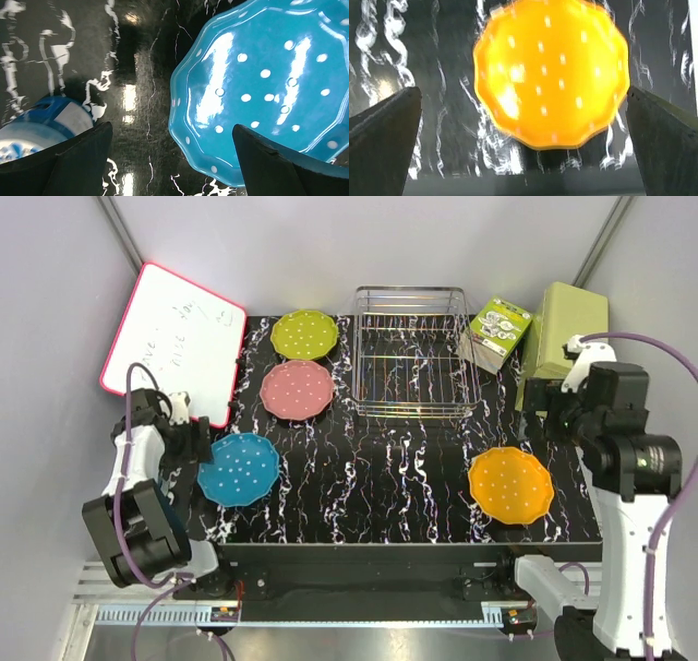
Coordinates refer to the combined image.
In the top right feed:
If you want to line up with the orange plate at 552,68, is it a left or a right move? Easy: right.
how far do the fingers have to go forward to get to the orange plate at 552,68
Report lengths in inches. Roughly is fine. Approximately 8 inches.
